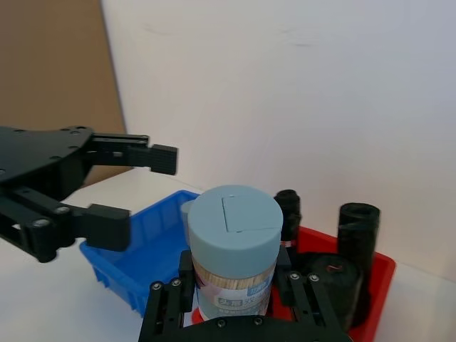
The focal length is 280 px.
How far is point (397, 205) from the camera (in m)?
0.46
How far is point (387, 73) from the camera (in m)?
0.40
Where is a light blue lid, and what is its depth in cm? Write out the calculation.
Position in the image: (235, 220)
Opposite edges: (235, 185), (235, 278)
Size in pixels = 278 - 185 = 93 px
Physical size ≈ 4.6 cm
Distance = focal length × physical size / size in pixels = 280 × 4.6 / 93 = 13.8 cm
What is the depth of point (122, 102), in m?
0.84
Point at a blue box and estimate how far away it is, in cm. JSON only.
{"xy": [149, 260], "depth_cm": 51.3}
